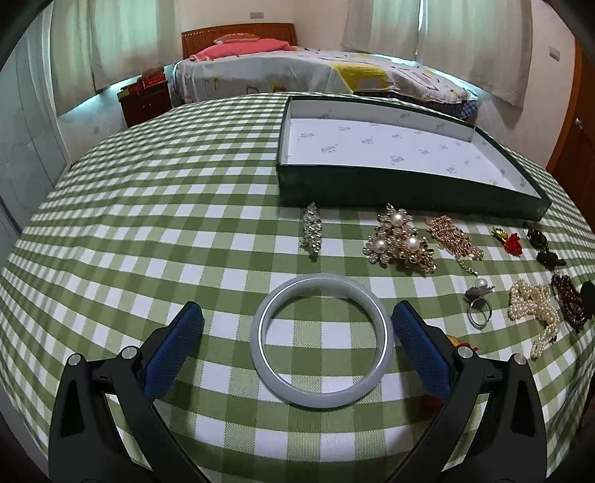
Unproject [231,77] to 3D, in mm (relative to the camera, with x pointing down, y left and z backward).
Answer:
(-726, 297, -804)

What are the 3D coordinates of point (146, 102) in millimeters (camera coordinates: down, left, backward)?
(-1166, 1288, -1371)

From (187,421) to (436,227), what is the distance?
20.0cm

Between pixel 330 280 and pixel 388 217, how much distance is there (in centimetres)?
5.8

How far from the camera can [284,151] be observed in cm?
18.6

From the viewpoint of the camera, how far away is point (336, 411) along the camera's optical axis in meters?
0.080

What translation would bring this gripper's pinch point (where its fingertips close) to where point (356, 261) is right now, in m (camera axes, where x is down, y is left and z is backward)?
(-0.022, -0.036, -0.007)

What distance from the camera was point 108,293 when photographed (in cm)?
11.5

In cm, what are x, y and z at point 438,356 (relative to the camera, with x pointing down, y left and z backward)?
(4.2, -5.1, -6.3)

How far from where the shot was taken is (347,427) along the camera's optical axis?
0.243 ft

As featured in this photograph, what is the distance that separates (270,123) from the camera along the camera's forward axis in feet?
0.955

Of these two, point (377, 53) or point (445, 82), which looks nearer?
point (445, 82)

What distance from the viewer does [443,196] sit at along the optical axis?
15.4 cm

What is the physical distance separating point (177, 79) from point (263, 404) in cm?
229.3

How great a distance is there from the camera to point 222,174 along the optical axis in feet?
0.663

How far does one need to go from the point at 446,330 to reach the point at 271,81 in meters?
0.809

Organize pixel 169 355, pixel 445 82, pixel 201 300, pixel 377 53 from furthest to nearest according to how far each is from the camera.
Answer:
1. pixel 377 53
2. pixel 445 82
3. pixel 201 300
4. pixel 169 355

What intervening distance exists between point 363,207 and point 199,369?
15.3 cm

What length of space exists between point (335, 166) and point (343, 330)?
98 mm

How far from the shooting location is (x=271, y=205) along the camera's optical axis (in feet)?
0.562

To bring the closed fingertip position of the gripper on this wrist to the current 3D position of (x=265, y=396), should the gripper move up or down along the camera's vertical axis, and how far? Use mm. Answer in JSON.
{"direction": "down", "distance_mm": 37}

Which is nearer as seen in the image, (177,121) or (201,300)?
(201,300)

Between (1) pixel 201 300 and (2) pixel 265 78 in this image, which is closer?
(1) pixel 201 300

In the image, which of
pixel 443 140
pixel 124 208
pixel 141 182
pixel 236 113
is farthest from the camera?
pixel 236 113

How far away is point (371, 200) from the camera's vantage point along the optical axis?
0.162 metres

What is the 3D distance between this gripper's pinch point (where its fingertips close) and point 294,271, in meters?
0.016

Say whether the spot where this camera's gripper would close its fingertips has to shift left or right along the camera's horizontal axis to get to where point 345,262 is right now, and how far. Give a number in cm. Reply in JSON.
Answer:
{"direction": "right", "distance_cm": 2.9}
